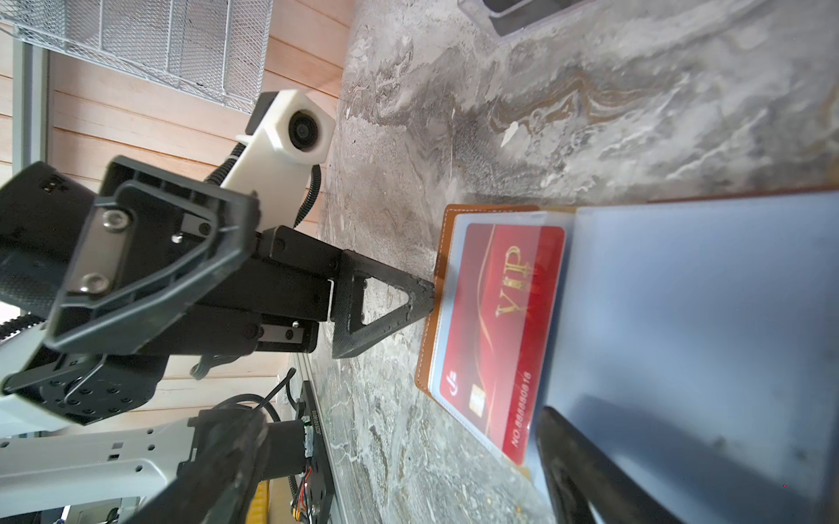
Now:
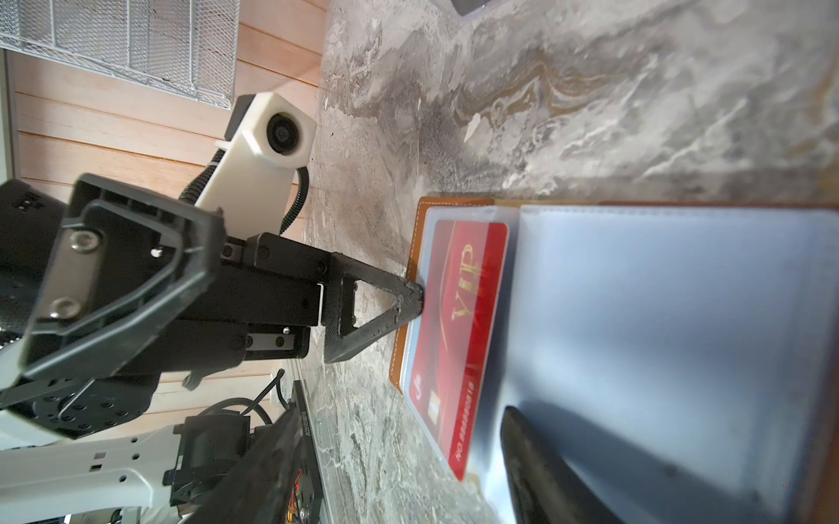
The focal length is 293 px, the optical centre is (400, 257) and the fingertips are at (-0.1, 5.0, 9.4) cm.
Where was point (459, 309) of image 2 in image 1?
[505, 306]
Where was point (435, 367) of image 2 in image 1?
[475, 360]
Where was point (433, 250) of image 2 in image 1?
[466, 248]
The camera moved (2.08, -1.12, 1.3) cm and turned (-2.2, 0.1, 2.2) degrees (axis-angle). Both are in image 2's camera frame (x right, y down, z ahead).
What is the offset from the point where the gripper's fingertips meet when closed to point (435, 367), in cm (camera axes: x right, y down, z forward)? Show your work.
In image 1: (475, 360)
Lens distortion: small
Corrected for the turn = (475, 360) rotated by (2.2, -0.1, -2.2) degrees = (477, 345)
Shift in x = 477 − 435 = 42 px
Pixels from centre = 477 − 400 = 77 px
Depth = (focal length × move right − pixels from centre × move ahead) / shift = (293 × 2.08 − 77 × 1.3) / 42 = (609.44 − 100.1) / 42 = 509.34 / 42 = 12.1 cm
Right of the camera ≈ 1.4 cm
Down from the camera ≈ 4.3 cm
From the fingertips = (right, down, depth) − fingertips = (1.4, 4.3, 12.1) − (-0.1, 5.0, 9.4) = (1.5, -0.7, 2.7) cm
Between the fingers? no
